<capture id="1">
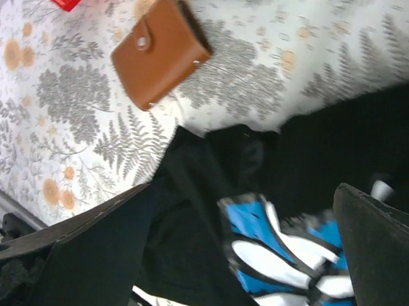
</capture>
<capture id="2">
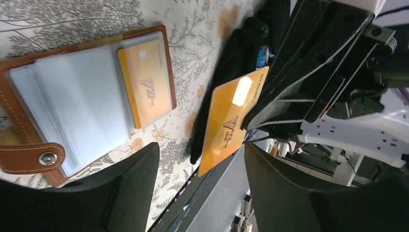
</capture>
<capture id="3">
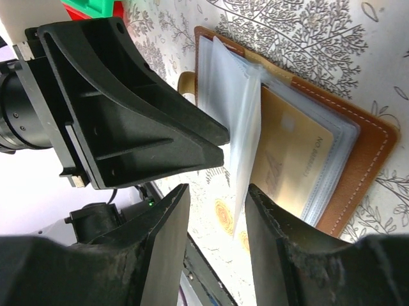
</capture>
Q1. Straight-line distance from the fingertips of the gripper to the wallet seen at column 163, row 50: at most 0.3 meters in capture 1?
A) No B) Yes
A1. B

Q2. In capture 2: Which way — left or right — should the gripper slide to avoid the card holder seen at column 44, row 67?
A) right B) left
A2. A

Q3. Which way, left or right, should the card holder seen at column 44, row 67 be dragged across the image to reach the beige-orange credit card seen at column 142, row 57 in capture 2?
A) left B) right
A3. B

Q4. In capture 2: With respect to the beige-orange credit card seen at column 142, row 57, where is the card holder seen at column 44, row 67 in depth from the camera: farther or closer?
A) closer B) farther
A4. A

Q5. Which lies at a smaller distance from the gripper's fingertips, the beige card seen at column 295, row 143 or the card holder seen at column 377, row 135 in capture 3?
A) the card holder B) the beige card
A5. B

